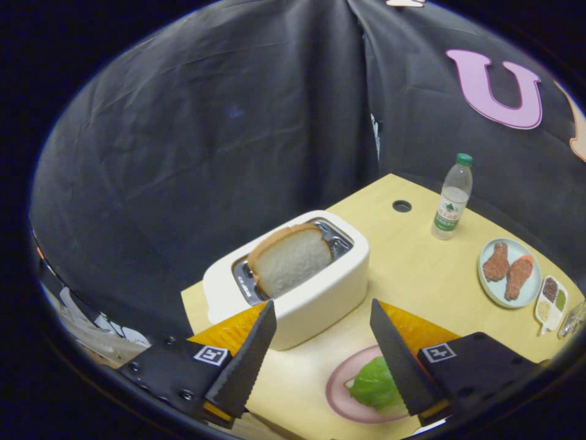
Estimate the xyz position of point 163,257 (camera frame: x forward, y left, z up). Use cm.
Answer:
(52.2, 41.1, -12.5)

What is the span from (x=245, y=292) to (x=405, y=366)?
172 mm

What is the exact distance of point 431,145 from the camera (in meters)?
0.463

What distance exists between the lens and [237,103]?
1.340 ft

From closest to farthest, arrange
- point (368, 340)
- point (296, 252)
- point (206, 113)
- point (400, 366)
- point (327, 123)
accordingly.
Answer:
point (400, 366) < point (296, 252) < point (368, 340) < point (206, 113) < point (327, 123)

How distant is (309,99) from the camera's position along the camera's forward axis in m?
0.471

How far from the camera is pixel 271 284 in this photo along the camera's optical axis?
7.67 inches

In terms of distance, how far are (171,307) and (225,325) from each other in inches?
29.05

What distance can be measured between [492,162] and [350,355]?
626 millimetres

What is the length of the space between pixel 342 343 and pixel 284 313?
16.4cm

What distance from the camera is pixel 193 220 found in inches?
20.32

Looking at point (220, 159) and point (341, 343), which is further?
point (220, 159)

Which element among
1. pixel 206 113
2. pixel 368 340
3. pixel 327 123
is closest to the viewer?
pixel 368 340

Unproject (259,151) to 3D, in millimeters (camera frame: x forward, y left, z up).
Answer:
(502, 94, 208)

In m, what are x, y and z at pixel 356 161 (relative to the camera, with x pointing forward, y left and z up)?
(0.636, -0.209, 0.233)

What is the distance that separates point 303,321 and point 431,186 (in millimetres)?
631

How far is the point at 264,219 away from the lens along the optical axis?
60.6cm

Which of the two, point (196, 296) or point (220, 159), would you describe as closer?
point (196, 296)

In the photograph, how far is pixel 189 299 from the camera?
379mm

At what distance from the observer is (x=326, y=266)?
20.9 centimetres

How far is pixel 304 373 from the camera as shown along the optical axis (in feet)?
0.729

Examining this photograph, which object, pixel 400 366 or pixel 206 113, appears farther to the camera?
pixel 206 113

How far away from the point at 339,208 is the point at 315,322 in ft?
1.249
